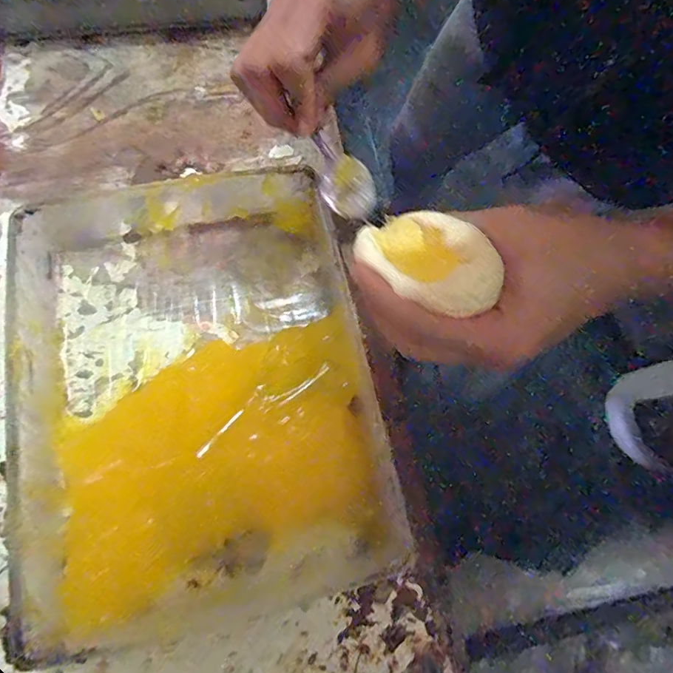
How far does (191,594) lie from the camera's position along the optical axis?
1.237 ft

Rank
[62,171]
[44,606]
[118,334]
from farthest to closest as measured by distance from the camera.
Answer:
[62,171] > [118,334] > [44,606]

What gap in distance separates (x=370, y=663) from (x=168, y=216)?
441 millimetres

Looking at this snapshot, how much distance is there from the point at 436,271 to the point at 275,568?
0.972 feet

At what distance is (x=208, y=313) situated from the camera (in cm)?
43.6

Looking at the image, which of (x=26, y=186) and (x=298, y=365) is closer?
(x=298, y=365)

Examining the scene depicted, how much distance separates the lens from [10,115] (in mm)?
476

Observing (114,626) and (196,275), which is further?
(196,275)

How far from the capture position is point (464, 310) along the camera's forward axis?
222 mm

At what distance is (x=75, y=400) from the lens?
15.84 inches

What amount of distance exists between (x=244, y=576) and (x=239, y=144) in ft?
1.440

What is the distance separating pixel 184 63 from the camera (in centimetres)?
51.5

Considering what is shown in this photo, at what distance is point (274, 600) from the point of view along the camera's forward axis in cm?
38.0

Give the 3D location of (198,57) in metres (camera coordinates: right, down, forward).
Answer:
(-0.169, -0.343, 0.518)

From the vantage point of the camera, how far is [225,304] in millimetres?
438

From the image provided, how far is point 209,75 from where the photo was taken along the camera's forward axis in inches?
20.16

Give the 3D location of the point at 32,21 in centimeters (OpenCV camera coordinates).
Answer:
(-35.5, -36.9, 48.6)

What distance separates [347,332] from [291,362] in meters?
0.061

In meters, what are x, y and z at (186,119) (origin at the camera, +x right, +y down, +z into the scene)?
(-0.175, -0.255, 0.498)

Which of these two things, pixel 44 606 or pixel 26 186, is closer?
pixel 44 606

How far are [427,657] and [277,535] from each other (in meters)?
0.152

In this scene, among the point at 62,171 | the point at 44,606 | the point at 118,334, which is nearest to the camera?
the point at 44,606

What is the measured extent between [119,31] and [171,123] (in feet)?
0.477
